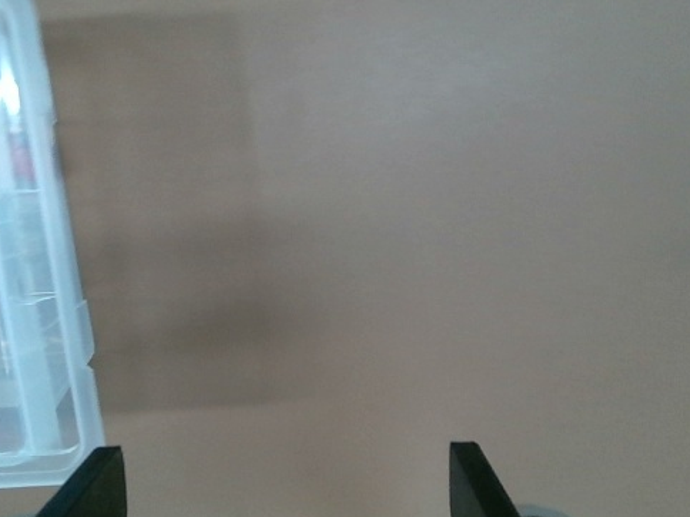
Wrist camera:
Looking at this photo, what's the depth of the surface at 669,134? Approx. 56.7 centimetres.
Does the surface at 491,489 appear closer to the camera than the surface at 234,456 in this picture? Return a boolean. True
Depth of the surface at 305,332 from the viewer? Approx. 60.2 centimetres.
